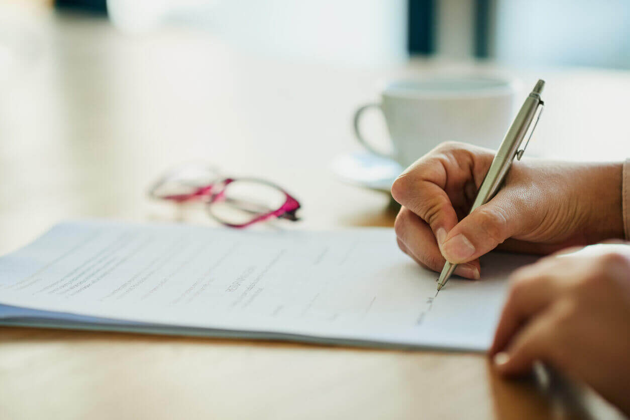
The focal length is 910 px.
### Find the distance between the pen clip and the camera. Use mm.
529

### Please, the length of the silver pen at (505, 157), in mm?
132

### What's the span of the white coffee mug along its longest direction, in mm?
117

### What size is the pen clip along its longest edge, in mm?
37

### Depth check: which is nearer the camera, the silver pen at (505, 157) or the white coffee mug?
silver pen

